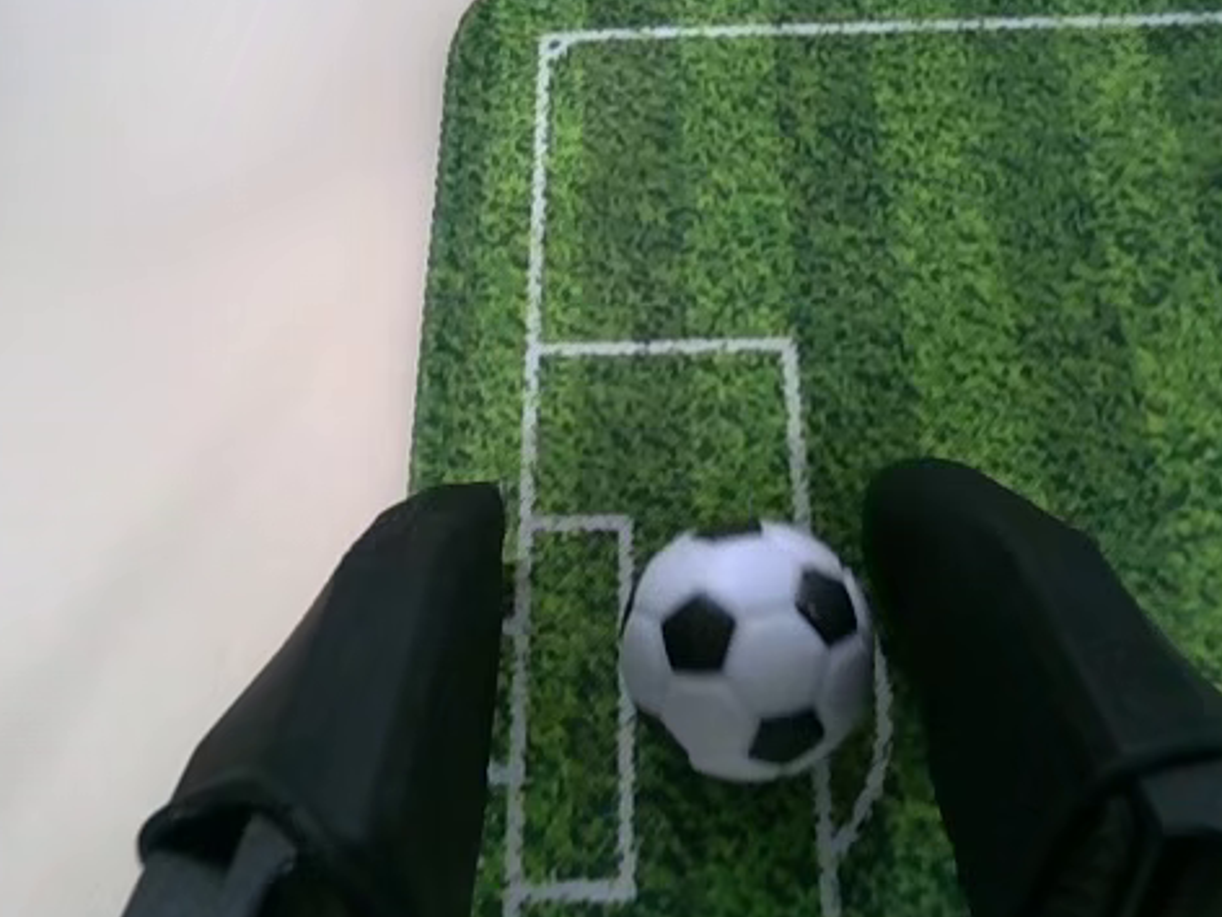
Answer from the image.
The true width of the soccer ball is 0.022 m.
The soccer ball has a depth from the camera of 0.084 m.
